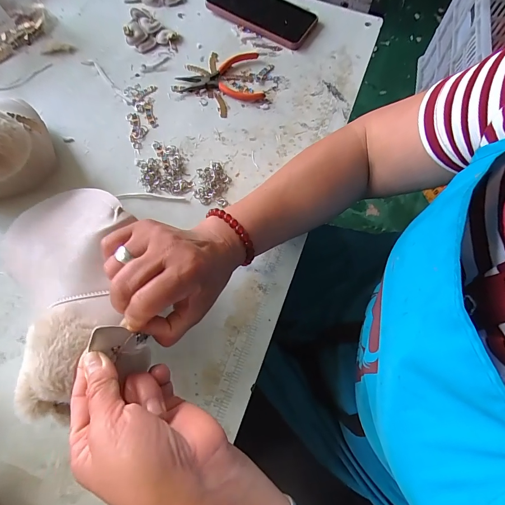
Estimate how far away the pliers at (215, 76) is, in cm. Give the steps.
Edges: (175, 77), (265, 97)
Physical span across the view ≈ 13.0 cm
Span in the image = √((265 − 175)² + (97 − 77)²) = 92 px
Focal length ≈ 320 px
Distance from the camera = focal length × physical span ÷ span in the image = 320 × 13.0 ÷ 92 = 45.2 cm
